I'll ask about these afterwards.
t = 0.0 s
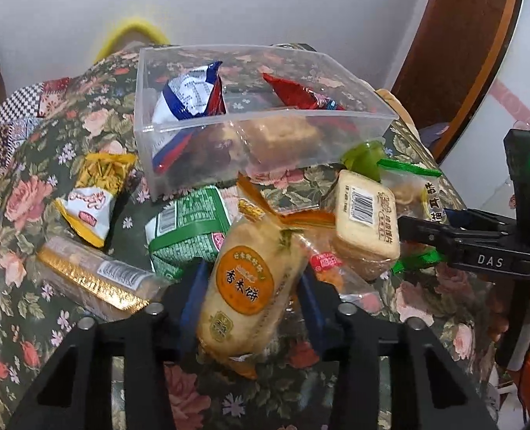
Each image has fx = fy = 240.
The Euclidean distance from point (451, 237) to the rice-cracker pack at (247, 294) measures 14 cm.
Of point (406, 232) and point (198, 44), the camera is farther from point (198, 44).
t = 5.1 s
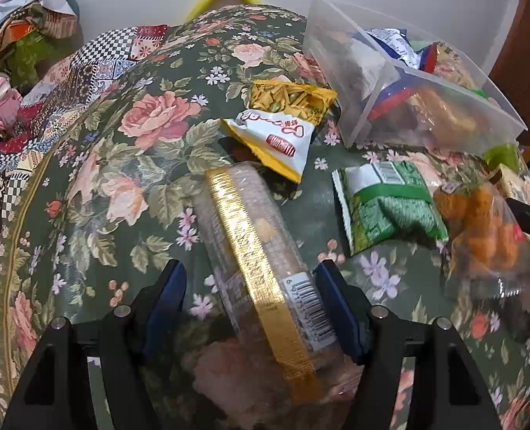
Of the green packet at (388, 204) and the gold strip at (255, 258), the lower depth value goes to the gold strip.
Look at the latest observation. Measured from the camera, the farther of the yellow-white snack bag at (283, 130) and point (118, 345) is the yellow-white snack bag at (283, 130).
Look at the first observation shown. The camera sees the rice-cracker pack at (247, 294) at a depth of 10 cm.
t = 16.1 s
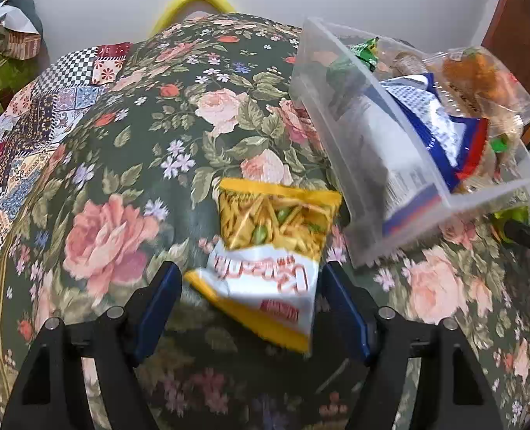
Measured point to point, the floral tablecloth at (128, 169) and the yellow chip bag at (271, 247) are 10 cm apart.
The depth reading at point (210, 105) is 17 cm.
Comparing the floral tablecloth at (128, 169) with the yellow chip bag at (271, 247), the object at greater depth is the floral tablecloth.
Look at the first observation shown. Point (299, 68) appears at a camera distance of 29 cm.
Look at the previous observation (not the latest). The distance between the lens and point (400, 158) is 16 cm.
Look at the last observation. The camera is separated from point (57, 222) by 12 cm.
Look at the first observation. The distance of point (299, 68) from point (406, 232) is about 26 cm.
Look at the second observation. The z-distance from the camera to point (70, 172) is 17 cm.
